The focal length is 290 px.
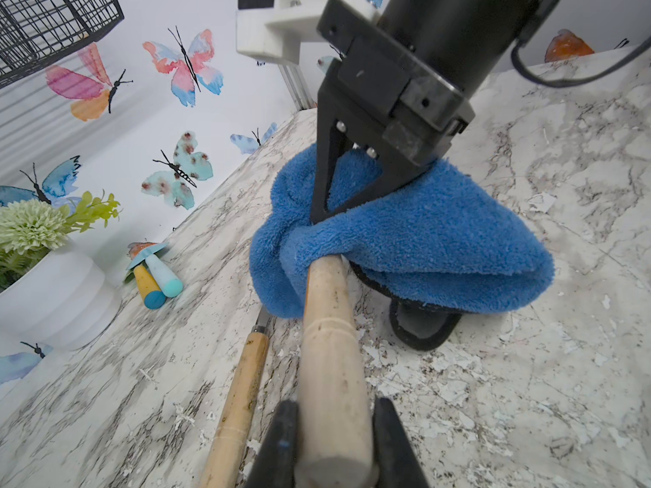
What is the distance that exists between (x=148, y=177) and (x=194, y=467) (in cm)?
47.7

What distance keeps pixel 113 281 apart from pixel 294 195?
47.0cm

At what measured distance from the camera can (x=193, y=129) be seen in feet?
1.934

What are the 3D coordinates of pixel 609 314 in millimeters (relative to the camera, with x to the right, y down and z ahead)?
(180, 42, 184)

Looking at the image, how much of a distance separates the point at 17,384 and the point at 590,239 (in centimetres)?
70.6

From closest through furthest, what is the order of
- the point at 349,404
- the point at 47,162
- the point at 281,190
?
the point at 349,404
the point at 281,190
the point at 47,162

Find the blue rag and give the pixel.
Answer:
[422,244]

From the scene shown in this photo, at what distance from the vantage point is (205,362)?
290mm

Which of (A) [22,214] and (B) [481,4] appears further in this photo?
(A) [22,214]

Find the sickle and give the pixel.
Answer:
(330, 356)

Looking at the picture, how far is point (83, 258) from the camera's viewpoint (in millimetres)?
387

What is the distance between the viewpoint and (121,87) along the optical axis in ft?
1.619

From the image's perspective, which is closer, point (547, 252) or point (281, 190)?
point (547, 252)

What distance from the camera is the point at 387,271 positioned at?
172 millimetres

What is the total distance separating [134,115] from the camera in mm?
513

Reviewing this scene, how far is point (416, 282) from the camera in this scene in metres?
0.168

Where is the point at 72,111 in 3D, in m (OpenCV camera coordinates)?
(-0.392, -0.192, 0.451)

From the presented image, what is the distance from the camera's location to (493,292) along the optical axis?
154mm

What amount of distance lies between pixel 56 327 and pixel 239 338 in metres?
0.248
